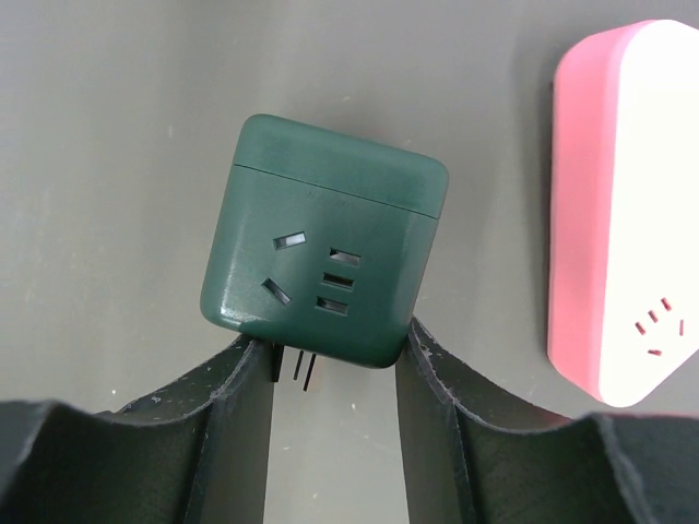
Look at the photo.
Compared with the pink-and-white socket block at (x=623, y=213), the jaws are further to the left in the image.
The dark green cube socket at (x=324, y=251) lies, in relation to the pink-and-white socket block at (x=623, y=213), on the left side of it in the image.
